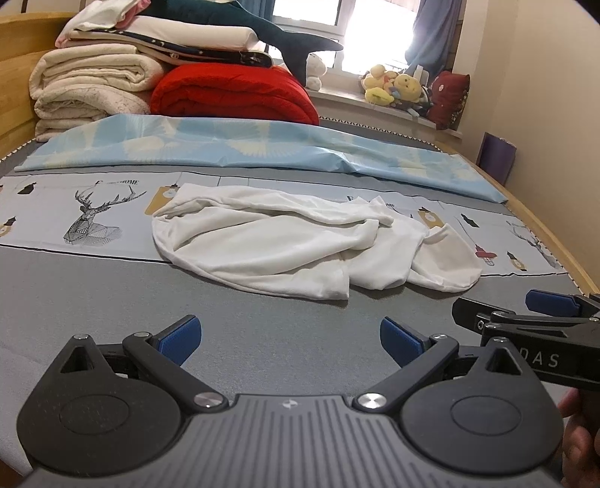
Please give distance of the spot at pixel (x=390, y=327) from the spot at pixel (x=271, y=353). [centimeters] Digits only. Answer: 19.4
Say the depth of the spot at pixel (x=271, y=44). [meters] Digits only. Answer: 0.836
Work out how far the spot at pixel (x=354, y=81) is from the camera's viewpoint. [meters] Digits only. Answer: 1.562
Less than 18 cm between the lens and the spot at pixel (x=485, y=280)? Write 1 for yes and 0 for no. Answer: 0
